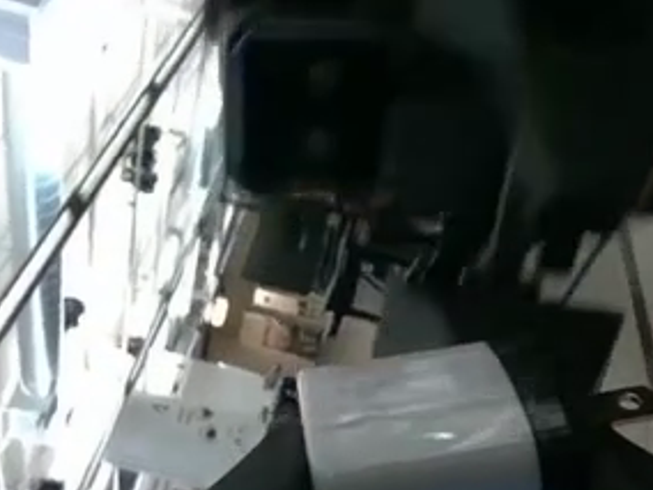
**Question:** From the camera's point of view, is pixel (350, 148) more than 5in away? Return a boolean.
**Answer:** true

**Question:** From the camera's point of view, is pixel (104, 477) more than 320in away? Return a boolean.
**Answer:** false

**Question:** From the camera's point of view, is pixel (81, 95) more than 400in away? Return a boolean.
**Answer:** false

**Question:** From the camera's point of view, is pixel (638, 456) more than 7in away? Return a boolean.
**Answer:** false

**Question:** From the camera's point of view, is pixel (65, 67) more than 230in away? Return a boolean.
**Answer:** false

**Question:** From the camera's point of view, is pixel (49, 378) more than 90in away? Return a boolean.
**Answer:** true

